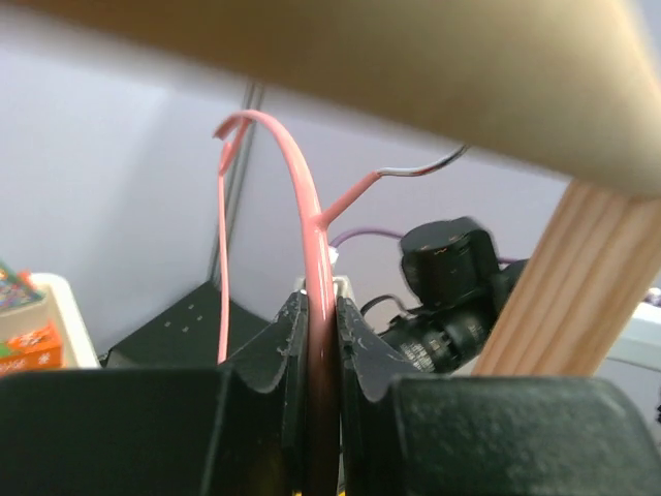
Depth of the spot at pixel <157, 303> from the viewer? 0.838 meters
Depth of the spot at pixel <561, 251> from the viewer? 0.176 meters
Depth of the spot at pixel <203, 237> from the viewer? 0.898 meters
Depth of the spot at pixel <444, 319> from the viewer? 0.327 meters
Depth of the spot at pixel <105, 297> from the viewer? 0.700 meters
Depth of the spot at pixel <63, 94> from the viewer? 0.502 meters
